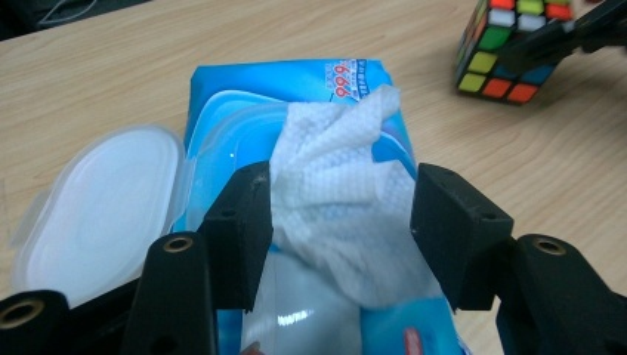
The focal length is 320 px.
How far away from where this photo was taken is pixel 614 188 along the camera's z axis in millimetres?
209

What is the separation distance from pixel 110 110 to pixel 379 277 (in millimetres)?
255

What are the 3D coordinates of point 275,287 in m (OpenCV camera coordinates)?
(-0.012, 0.035, 0.102)

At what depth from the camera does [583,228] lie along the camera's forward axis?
19.3 cm

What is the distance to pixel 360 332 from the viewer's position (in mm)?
105

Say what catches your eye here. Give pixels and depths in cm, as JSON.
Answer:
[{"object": "white wipe", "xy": [337, 170], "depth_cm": 13.3}]

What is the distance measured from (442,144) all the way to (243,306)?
7.85 inches

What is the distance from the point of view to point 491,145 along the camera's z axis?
23.2 cm

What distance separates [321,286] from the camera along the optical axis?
108 mm

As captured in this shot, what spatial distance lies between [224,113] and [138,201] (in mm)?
57

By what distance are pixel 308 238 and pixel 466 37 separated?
9.15 inches

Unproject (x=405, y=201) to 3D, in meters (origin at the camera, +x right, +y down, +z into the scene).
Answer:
(0.034, 0.009, 0.118)

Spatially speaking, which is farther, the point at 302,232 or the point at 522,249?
the point at 302,232

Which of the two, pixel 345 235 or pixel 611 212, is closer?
pixel 345 235

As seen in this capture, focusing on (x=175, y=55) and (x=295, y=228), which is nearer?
(x=295, y=228)

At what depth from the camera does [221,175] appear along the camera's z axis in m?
0.135

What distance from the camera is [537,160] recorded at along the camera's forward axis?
8.78 inches

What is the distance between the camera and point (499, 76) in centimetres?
23.2
